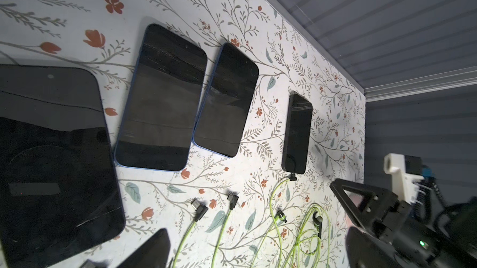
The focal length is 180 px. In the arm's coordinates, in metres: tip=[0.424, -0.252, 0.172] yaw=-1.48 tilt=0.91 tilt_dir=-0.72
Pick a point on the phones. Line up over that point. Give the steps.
Phones: pixel (162, 99)
Spot straight below the gripper: (166, 192)
Error right in the image ~ -0.012 m
Error up in the image ~ 0.098 m
Image right, in the arm's axes = (cos(yaw), sin(yaw)) = (cos(-1.48), sin(-1.48)) = (0.091, -0.996)
Image up, in the arm's axes = (-sin(yaw), cos(yaw)) = (0.996, 0.091)
Move = error right * image right + error up * image up = -0.012 * (0.091, -0.996) + 0.098 * (0.996, 0.091) = (0.097, 0.021) m
New position = tip + move = (0.424, -0.252) + (0.097, 0.021) = (0.521, -0.231) m
Distance to move = sqrt(0.097**2 + 0.021**2) = 0.099 m
Lined up to begin with (within 0.02 m)? 0.099 >= 0.02, so no
